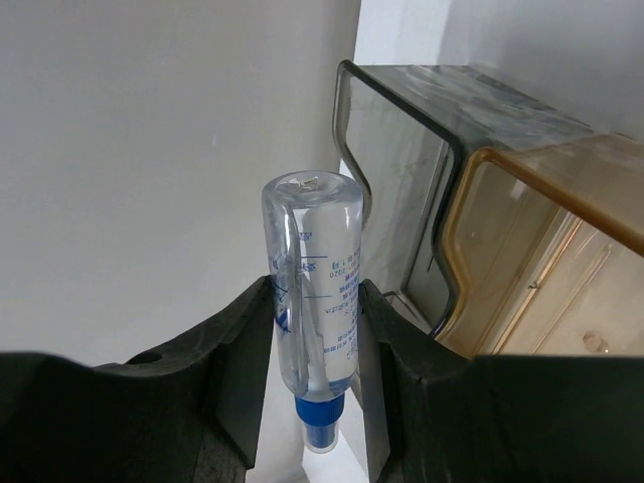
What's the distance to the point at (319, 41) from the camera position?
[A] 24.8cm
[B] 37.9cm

A

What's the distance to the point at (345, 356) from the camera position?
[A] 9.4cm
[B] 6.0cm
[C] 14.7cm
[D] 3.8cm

C

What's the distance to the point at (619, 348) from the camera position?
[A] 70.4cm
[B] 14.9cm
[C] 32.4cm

B

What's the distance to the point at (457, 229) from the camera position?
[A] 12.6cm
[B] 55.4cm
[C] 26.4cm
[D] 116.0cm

A

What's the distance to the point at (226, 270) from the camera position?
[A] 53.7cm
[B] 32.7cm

B

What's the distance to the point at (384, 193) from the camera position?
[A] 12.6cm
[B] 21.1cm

B

